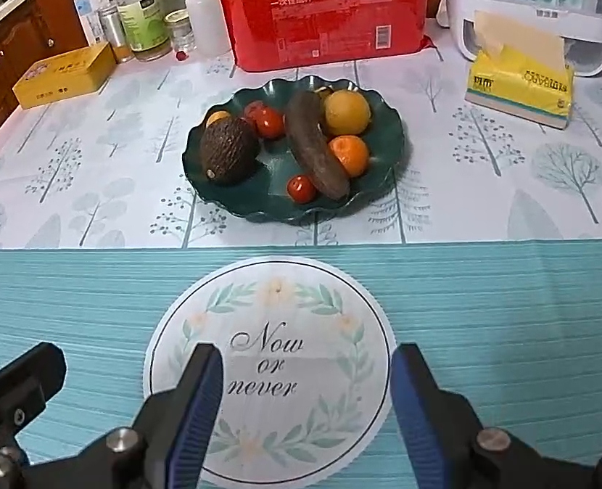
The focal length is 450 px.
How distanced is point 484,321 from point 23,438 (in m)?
0.408

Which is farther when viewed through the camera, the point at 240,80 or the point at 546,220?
the point at 240,80

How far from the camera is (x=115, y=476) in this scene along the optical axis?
0.227 ft

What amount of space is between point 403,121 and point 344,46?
0.553 feet

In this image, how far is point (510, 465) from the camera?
70mm

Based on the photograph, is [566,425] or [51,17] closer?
[566,425]

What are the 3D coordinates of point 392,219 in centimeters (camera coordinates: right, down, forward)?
(8.7, -2.4, 41.4)

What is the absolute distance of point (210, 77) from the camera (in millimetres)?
629

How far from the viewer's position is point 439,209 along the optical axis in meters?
0.415

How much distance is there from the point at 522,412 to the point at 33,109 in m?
0.837

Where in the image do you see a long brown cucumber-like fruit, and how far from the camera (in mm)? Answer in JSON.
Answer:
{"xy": [318, 146], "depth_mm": 407}

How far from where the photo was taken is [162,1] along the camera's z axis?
0.653 meters

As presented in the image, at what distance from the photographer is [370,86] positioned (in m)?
0.560

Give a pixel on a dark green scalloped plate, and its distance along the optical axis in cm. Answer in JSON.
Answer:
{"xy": [230, 200], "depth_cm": 43.5}

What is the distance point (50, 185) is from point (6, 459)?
538mm

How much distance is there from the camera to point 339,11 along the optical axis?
0.535 m

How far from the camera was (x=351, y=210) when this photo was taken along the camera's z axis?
1.397 ft

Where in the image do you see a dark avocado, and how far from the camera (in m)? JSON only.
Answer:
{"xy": [230, 146], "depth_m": 0.428}

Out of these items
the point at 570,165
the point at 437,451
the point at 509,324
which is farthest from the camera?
the point at 570,165

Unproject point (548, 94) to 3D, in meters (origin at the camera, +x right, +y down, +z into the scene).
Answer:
(0.294, -0.177, 0.446)
